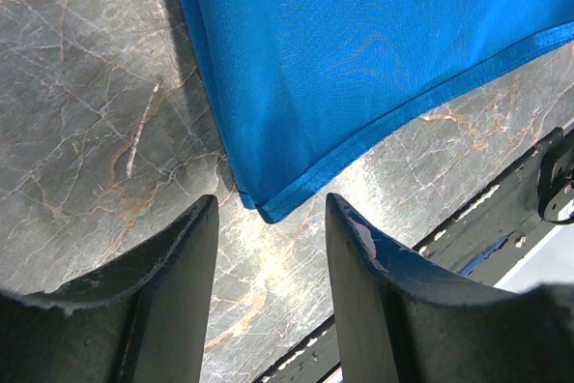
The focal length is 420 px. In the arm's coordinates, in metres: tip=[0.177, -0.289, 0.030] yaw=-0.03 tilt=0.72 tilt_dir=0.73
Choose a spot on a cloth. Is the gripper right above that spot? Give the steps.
Cloth: pixel (360, 15)
Going straight down, the gripper lands at: (252, 190)
Gap right in the image ≈ 0.054 m
Gap up in the image ≈ 0.060 m
Image right, in the arm's axes = (cos(yaw), sin(yaw)) = (cos(-0.03), sin(-0.03)) = (1.000, -0.030)
Image up, in the arm's axes = (-sin(yaw), cos(yaw)) = (0.030, 1.000)
Move = gap right * image right + gap up * image up = 0.054 * (1.000, -0.030) + 0.060 * (0.030, 1.000) = (0.056, 0.058) m
Goal = tip + move = (0.177, -0.289) + (0.056, 0.058) = (0.233, -0.231) m
Length of the move = sqrt(0.056^2 + 0.058^2) = 0.081 m
Lined up (within 0.02 m)? 0.081 >= 0.02, so no
